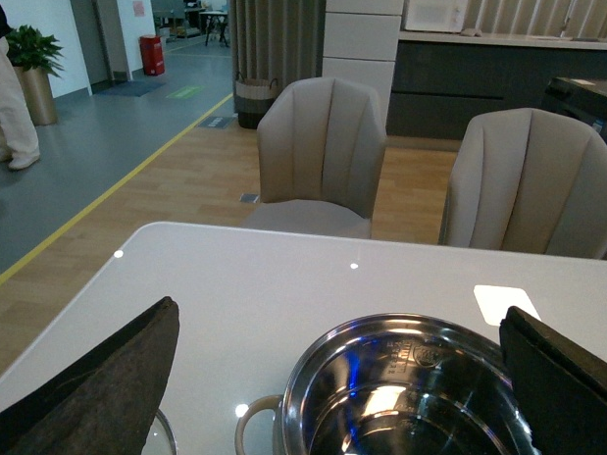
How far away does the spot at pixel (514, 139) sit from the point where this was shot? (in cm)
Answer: 110.7 centimeters.
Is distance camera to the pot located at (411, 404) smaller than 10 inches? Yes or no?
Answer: No.
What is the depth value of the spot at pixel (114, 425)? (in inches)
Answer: 2.8 inches.
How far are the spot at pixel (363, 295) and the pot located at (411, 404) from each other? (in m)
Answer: 0.264 meters.
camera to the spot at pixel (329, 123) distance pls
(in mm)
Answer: 1433 millimeters.
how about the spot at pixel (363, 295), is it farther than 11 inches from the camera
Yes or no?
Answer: Yes.
